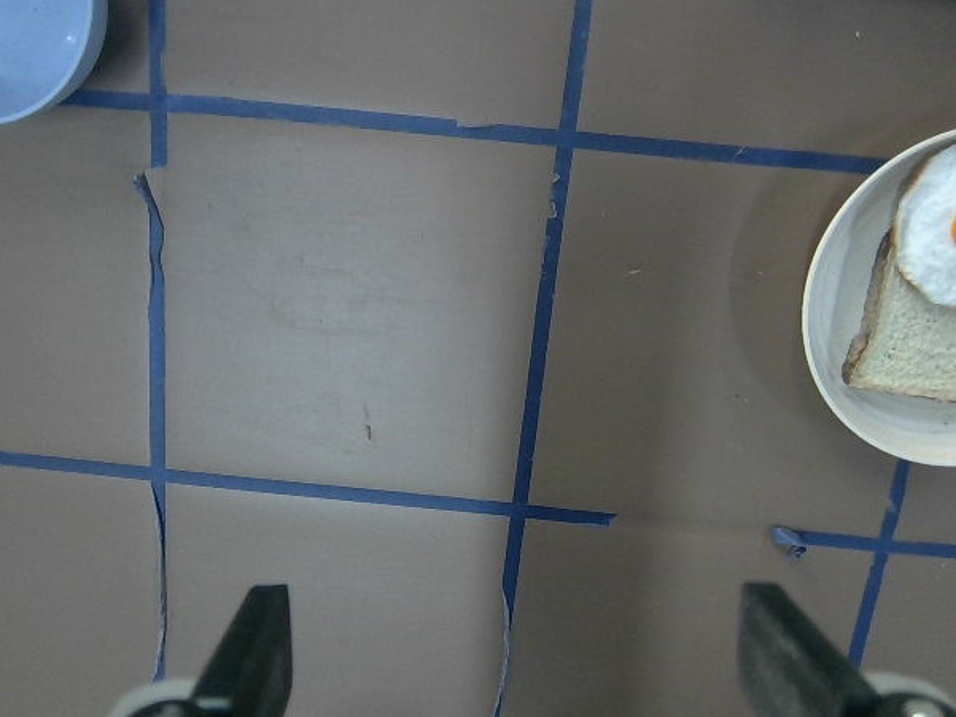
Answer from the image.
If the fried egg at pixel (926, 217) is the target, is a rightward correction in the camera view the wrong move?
no
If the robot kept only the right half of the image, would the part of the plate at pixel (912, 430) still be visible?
yes
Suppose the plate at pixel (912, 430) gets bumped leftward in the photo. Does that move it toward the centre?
yes
